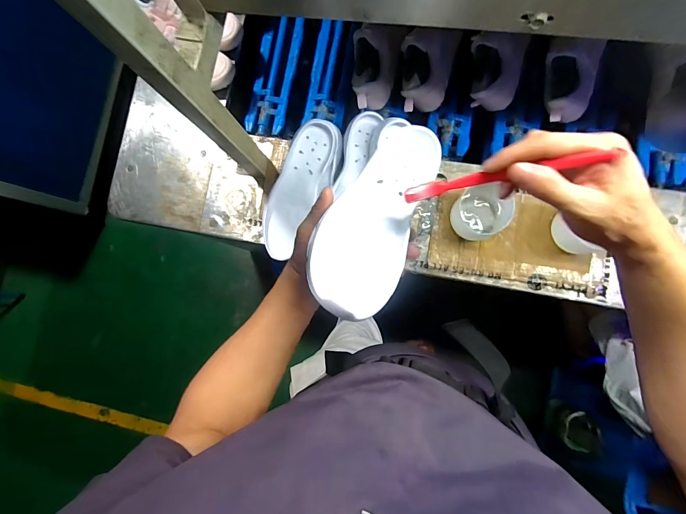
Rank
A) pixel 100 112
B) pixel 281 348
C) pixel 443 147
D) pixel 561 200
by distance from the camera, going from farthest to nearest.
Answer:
pixel 100 112, pixel 443 147, pixel 281 348, pixel 561 200

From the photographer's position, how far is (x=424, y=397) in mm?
323

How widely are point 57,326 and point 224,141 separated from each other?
1.493m

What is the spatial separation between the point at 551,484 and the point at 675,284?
0.589 ft

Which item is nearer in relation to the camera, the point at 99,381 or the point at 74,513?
the point at 74,513

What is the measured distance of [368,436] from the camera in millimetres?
278

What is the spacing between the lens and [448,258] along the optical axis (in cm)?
65.2

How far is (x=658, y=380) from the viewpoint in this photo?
28.9 centimetres

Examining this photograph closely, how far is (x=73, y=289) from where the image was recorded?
1545mm

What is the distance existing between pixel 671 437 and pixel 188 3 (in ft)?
2.258

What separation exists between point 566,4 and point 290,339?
47.1 centimetres

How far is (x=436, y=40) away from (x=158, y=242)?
1305 mm

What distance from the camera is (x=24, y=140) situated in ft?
3.915

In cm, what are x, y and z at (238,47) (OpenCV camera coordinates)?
(-23.3, -46.8, 74.8)

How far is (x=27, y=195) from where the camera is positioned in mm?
1194

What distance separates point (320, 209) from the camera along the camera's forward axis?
0.372m

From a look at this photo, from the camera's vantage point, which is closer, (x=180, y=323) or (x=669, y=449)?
(x=669, y=449)

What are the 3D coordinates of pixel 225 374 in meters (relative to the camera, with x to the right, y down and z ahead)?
(-0.136, 0.136, 0.389)

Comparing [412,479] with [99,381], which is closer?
[412,479]

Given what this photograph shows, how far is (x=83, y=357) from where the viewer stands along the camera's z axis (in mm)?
1432

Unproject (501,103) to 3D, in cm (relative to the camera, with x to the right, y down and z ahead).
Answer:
(32.4, -31.4, 68.7)

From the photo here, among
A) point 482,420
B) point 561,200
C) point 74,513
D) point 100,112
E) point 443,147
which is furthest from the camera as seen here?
point 100,112

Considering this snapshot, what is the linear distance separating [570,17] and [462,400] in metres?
0.411
